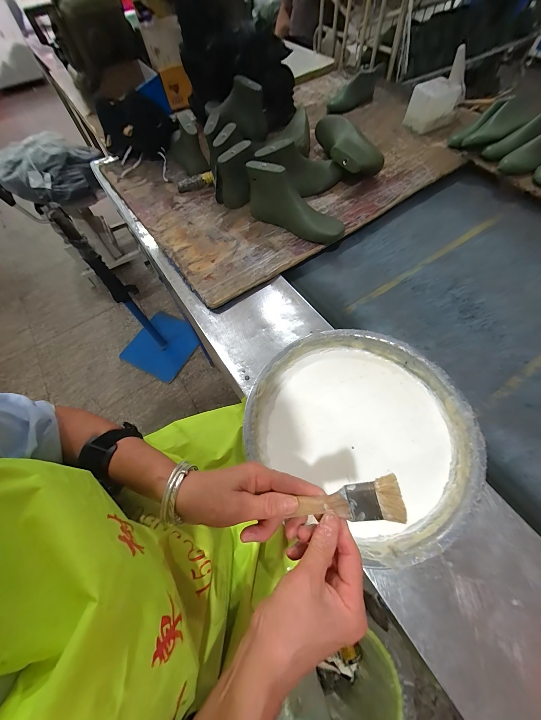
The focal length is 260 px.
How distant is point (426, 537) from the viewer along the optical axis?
324mm

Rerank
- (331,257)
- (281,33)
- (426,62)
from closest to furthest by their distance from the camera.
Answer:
(331,257), (426,62), (281,33)

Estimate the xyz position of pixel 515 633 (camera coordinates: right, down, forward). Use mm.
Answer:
(317, 353, 340)

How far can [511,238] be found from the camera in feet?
2.249

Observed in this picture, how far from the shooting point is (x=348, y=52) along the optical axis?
1201 mm

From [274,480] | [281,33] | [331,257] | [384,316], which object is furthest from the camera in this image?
[281,33]

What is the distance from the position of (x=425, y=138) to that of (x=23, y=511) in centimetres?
125.3

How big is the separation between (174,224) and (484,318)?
0.826m

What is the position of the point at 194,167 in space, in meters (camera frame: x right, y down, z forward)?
(-0.247, -0.628, 0.857)

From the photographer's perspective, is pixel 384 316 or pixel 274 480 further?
pixel 384 316

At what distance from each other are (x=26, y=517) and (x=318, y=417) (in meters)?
0.358

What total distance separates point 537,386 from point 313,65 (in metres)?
1.382

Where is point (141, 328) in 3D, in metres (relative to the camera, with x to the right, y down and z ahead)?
(-0.716, -0.175, 1.464)

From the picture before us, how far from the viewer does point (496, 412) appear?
1.636 ft

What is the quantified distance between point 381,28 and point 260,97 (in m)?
0.768

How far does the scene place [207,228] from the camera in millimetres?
730

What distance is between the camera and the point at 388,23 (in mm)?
1017

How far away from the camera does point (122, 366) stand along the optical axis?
1393 millimetres

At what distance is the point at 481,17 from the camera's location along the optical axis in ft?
3.667

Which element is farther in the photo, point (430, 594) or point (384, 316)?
point (384, 316)

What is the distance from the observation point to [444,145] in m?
0.841

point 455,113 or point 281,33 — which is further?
point 281,33

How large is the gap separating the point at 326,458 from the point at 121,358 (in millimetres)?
1333
